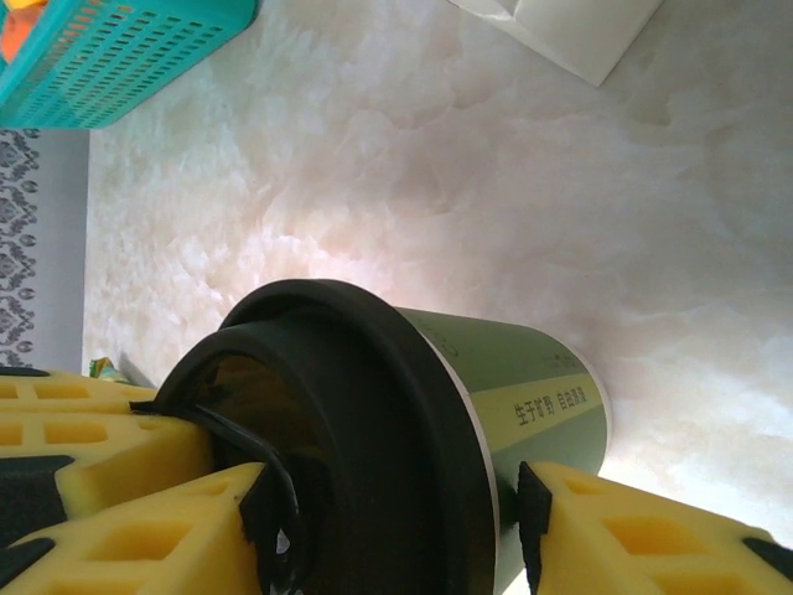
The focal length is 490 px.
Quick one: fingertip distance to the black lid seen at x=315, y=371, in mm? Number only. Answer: 30
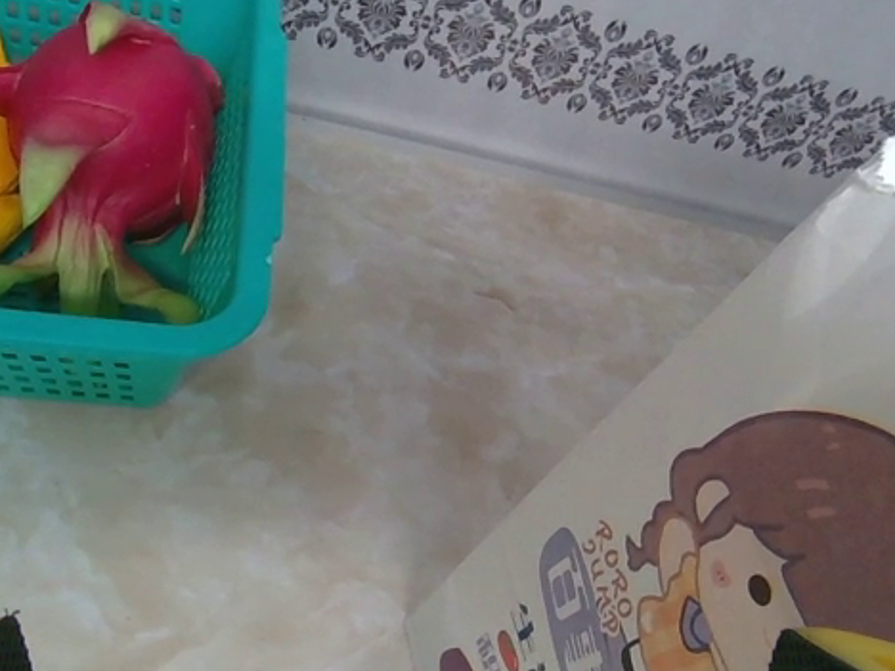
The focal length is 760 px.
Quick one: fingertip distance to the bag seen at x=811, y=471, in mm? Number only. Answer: 82
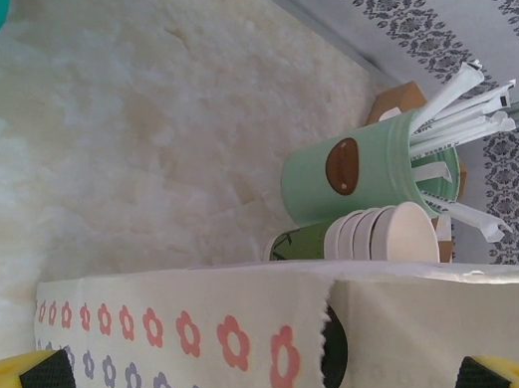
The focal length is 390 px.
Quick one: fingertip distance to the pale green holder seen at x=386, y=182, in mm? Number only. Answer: 292
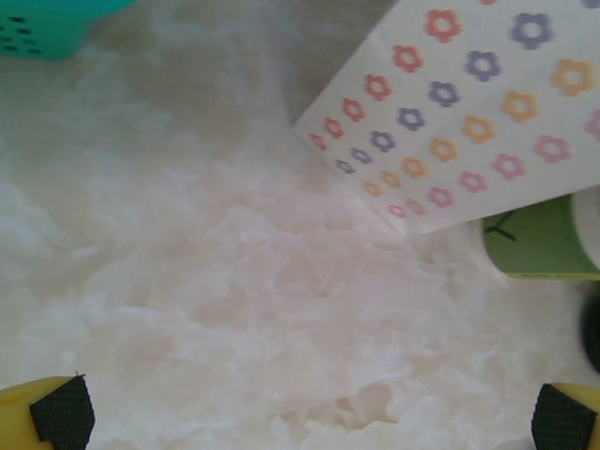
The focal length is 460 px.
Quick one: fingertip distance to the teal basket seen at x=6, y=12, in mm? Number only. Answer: 167
